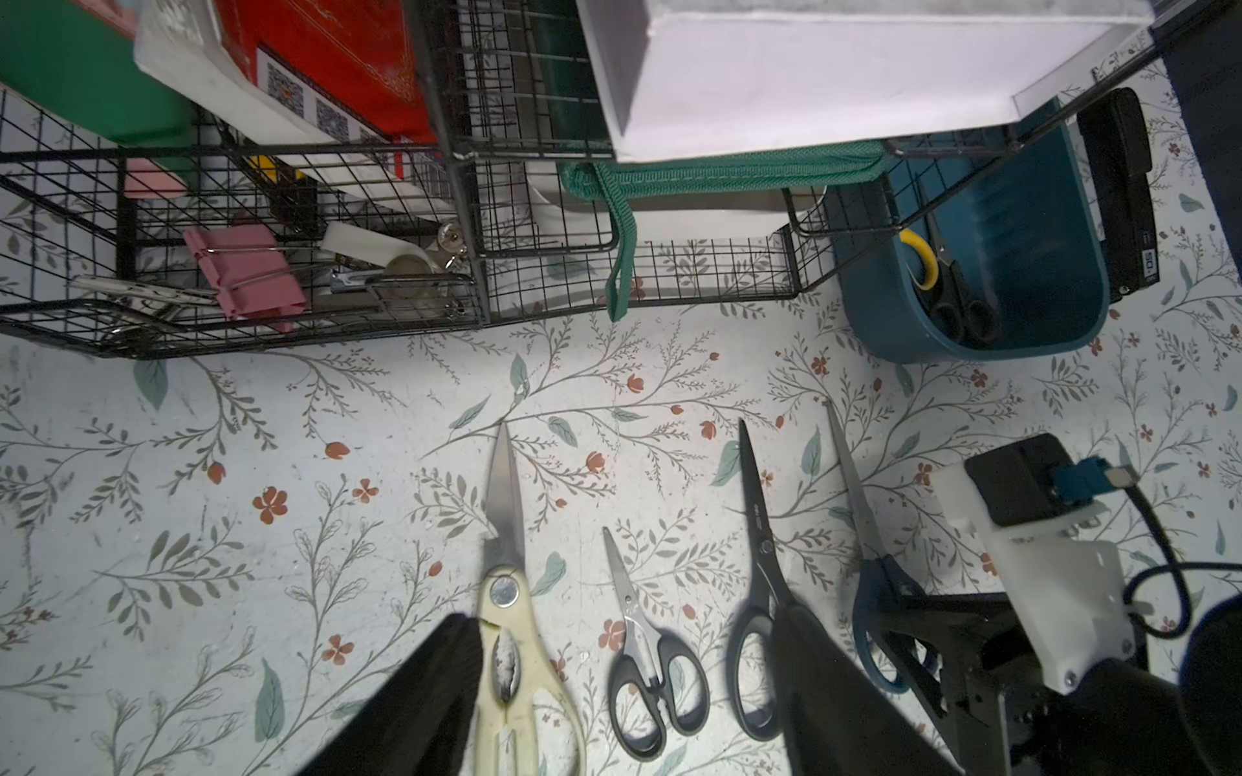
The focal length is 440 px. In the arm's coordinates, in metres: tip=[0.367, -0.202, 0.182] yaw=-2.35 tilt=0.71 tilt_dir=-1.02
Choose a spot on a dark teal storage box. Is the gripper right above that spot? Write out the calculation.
Dark teal storage box: pixel (1015, 224)
Spot straight below the gripper: (562, 543)
Offset right in the image ≈ 0.341 m
Offset up in the image ≈ 0.214 m
Image right, in the arm's axes = (cos(yaw), sin(yaw)) = (cos(-2.35), sin(-2.35)) = (-0.703, -0.711)
Image up, in the arm's axes = (-sin(yaw), cos(yaw)) = (0.711, -0.703)
Move = offset right × image right + offset up × image up = 0.341 × (-0.703, -0.711) + 0.214 × (0.711, -0.703) = (-0.088, -0.393) m
New position = tip + move = (0.367, -0.202) + (-0.088, -0.393) = (0.279, -0.595) m
Distance to move = √((-0.088)² + (-0.393)²) = 0.403 m
Lined up (within 0.02 m)? 0.403 ≥ 0.02, so no
